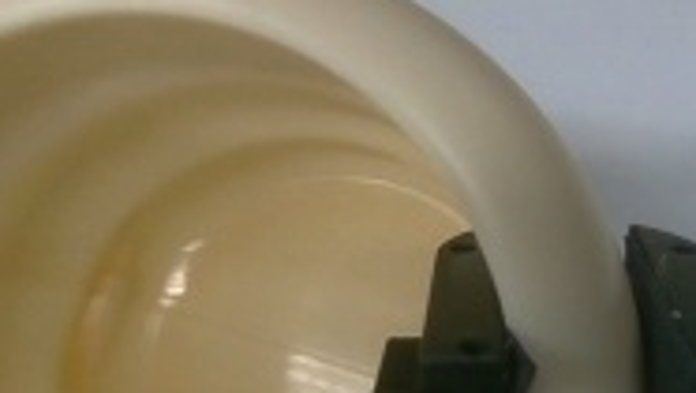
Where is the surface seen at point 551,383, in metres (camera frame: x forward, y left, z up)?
(0.080, -0.021, -0.019)

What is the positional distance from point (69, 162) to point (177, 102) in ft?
0.089

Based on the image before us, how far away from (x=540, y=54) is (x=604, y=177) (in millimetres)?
42

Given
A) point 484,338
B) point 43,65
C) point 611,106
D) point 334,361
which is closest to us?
point 484,338

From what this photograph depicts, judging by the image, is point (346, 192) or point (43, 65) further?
point (346, 192)

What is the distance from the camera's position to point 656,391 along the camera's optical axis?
8.0 centimetres

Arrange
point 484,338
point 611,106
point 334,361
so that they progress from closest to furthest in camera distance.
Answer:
1. point 484,338
2. point 334,361
3. point 611,106

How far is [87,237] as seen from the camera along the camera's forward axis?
176 mm

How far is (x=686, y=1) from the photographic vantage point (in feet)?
0.673

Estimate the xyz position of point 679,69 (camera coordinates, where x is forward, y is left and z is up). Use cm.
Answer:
(19.6, -8.3, 3.2)

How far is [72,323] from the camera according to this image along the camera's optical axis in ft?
0.590

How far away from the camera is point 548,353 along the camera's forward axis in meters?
0.081

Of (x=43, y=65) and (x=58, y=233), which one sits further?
(x=58, y=233)

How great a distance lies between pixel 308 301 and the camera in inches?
6.78

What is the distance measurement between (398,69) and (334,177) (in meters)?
0.084

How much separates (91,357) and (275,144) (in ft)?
0.200

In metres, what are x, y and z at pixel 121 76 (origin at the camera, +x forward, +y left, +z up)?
(0.131, 0.033, 0.018)

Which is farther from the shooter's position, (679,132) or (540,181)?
(679,132)

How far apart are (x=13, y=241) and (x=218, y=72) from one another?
0.063 meters

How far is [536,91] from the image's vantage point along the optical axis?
0.679 feet

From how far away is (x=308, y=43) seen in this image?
9.3 cm

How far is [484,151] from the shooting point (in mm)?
85
